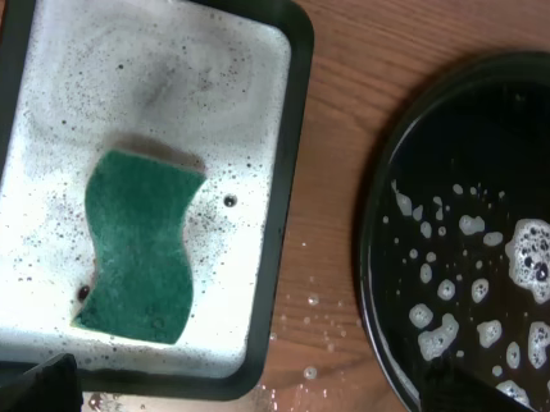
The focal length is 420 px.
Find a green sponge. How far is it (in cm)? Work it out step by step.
Location: (140, 250)
Edge pixels: (129, 338), (148, 158)
Size in pixels = sqrt((148 - 129)^2 + (338 - 158)^2) = 181 px
Physical size ≈ 11.2 cm
Depth = focal length * physical size / size in pixels = 420 * 11.2 / 181 = 26.0 cm
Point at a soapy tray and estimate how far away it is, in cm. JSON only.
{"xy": [7, 192], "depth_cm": 25.7}
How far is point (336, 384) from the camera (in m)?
0.328
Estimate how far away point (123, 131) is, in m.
0.278
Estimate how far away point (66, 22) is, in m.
0.266
